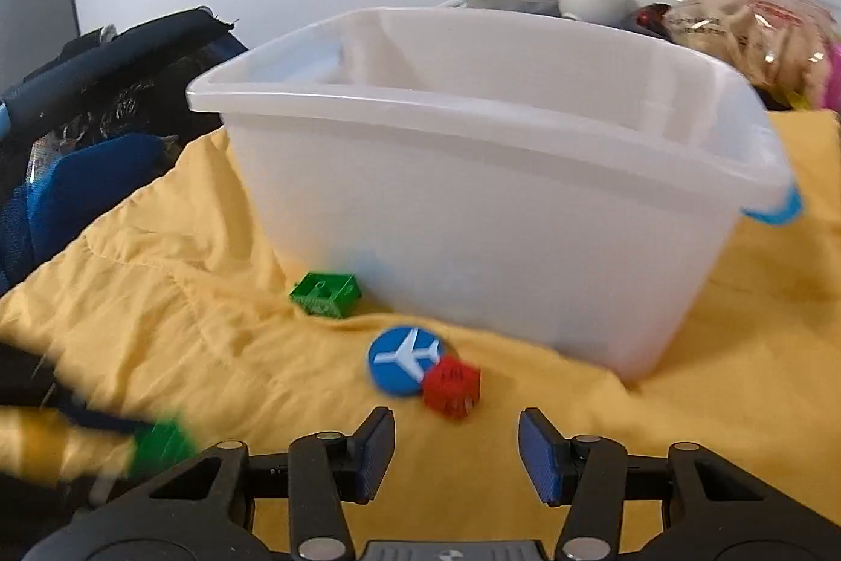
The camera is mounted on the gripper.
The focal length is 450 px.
What's the distance from my viewpoint to the white aeroplane, in inches? Format: JSON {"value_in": 8.6}
need width of the small red plastic cube
(Unit: inches) Format: JSON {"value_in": 1.1}
How far away from the viewer does the small red plastic cube sit, in inches? Format: JSON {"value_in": 7.8}
